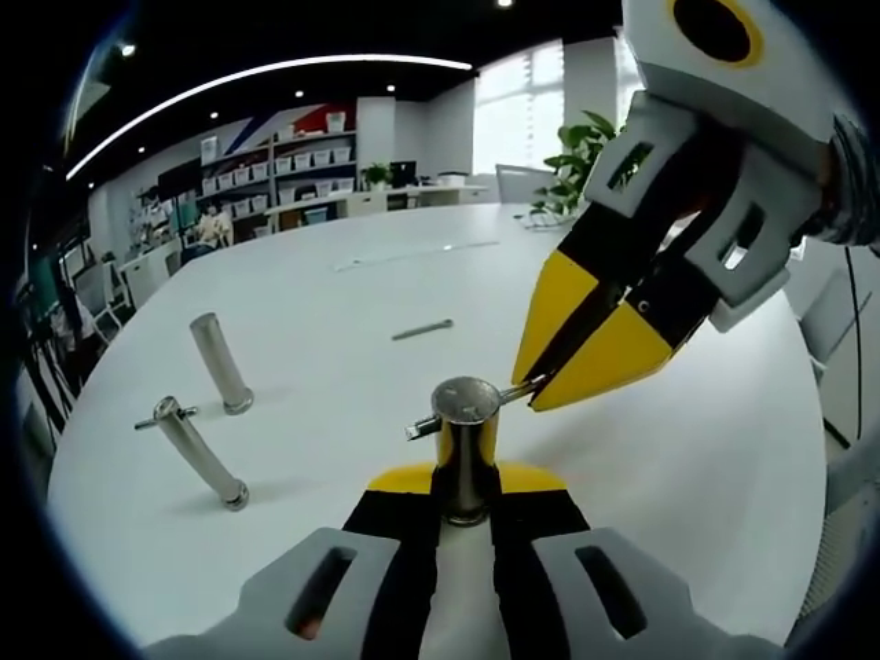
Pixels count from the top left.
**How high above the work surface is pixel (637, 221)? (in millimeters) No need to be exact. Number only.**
114

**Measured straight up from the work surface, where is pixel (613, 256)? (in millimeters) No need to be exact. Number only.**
102

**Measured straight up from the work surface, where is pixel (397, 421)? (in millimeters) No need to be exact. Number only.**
0

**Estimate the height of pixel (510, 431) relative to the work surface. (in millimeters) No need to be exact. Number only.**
0

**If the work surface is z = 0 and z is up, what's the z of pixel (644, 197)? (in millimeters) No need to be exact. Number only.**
123

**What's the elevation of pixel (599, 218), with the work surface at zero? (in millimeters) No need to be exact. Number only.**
112

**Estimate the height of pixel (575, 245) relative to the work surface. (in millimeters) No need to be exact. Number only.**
102

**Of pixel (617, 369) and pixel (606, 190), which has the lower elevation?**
pixel (617, 369)

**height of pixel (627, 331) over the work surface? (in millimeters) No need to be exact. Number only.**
85

